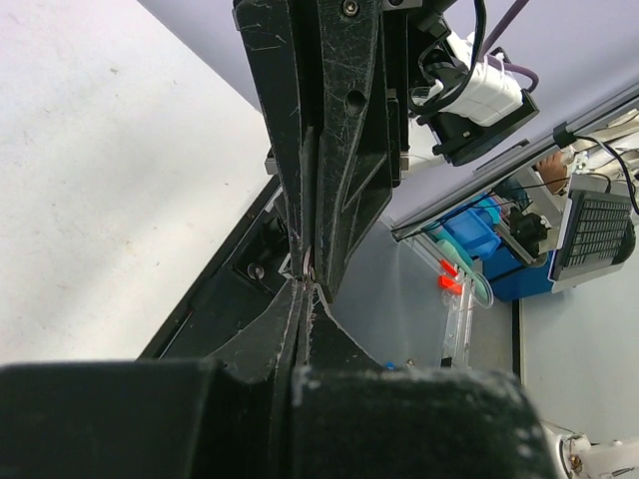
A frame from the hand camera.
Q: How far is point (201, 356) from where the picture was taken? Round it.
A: Somewhere near 54 centimeters.
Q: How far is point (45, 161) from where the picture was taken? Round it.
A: Somewhere near 52 centimeters.
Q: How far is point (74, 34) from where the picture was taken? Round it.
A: Somewhere near 62 centimeters.
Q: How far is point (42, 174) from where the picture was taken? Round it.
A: Somewhere near 51 centimeters.
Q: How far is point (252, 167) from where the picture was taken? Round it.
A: Somewhere near 74 centimeters.
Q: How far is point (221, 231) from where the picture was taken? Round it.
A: Somewhere near 64 centimeters.
